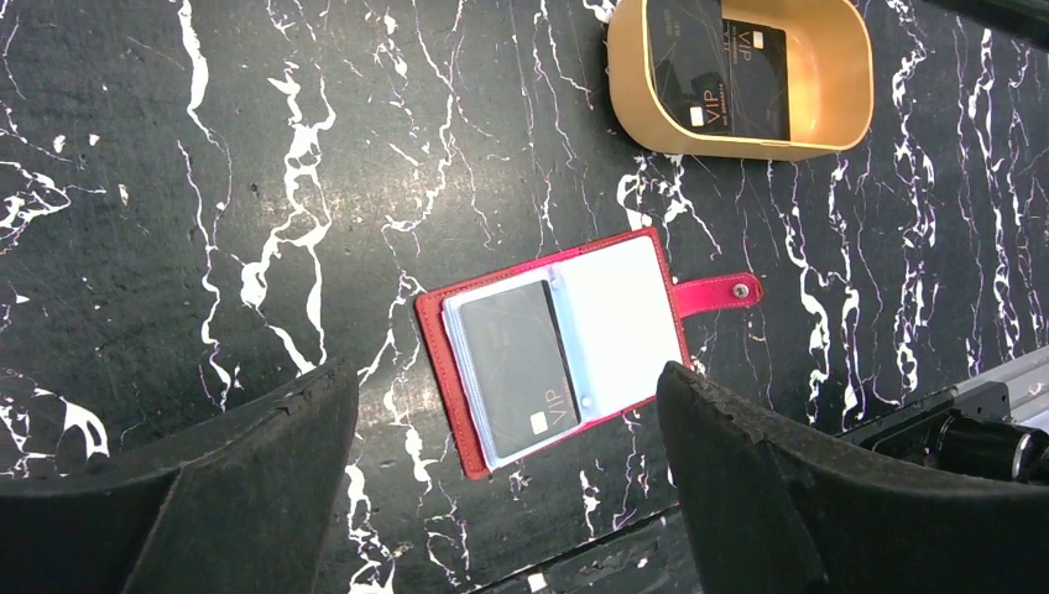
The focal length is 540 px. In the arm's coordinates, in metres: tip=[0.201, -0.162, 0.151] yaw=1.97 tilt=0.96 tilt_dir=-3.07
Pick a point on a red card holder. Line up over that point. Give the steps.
Red card holder: at (730, 291)
Going straight down, the gripper lands at: (398, 338)
Gap right in the image: about 0.203 m
Gap up in the image: about 0.025 m
Image right, in the arm's axes = (cos(yaw), sin(yaw)) = (cos(1.97), sin(1.97)) = (-0.389, 0.921)
Image up, in the arm's axes = (-sin(yaw), cos(yaw)) = (-0.921, -0.389)
Move = gap right * image right + gap up * image up = 0.203 * (-0.389, 0.921) + 0.025 * (-0.921, -0.389) = (-0.102, 0.177) m
Goal = tip + move = (0.201, -0.162) + (-0.102, 0.177) = (0.099, 0.015) m
Distance to move = sqrt((-0.102)^2 + 0.177^2) = 0.204 m
Lined up before the move (within 0.02 m)? 0.204 >= 0.02, so no
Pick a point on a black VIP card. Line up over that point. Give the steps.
Black VIP card: at (511, 333)
Going straight down, the gripper lands at: (398, 338)
Gap right in the image: about 0.056 m
Gap up in the image: about 0.001 m
Image right, in the arm's axes = (cos(yaw), sin(yaw)) = (cos(1.97), sin(1.97)) = (-0.389, 0.921)
Image up, in the arm's axes = (-sin(yaw), cos(yaw)) = (-0.921, -0.389)
Move = gap right * image right + gap up * image up = 0.056 * (-0.389, 0.921) + 0.001 * (-0.921, -0.389) = (-0.023, 0.051) m
Goal = tip + move = (0.201, -0.162) + (-0.023, 0.051) = (0.178, -0.111) m
Distance to move = sqrt((-0.023)^2 + 0.051^2) = 0.056 m
Lined up before the move (within 0.02 m)? 0.056 >= 0.02, so no
